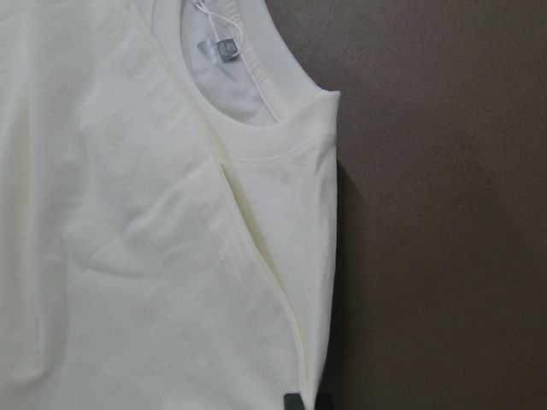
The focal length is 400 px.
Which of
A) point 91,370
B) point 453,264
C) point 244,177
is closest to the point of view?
point 453,264

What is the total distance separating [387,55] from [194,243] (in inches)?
6.54

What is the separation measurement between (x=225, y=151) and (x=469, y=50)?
15.7 centimetres

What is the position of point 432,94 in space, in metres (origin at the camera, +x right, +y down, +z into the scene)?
(0.091, -0.063, 0.228)

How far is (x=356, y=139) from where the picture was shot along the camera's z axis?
234 mm

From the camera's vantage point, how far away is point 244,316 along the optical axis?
234mm

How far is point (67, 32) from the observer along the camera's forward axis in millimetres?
278

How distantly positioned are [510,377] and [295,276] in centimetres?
12.4

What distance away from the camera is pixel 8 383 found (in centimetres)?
27.7

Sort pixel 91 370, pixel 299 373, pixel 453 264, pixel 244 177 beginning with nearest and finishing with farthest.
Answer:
pixel 299 373, pixel 453 264, pixel 244 177, pixel 91 370

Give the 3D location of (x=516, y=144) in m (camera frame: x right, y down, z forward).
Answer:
(0.133, -0.032, 0.217)

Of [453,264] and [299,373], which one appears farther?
[453,264]

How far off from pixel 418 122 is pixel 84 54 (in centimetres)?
22.7

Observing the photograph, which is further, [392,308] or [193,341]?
[193,341]

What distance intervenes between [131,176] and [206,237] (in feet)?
0.24

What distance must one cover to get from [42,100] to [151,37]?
9.5 centimetres

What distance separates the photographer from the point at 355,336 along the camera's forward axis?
223 millimetres

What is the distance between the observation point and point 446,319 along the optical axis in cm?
21.5

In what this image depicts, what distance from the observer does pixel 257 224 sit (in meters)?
0.23

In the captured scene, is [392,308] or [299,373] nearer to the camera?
[299,373]

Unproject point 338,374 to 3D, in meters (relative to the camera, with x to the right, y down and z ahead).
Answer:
(0.036, 0.096, 0.223)

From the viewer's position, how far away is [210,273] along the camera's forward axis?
250 millimetres

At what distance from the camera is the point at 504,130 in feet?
0.72
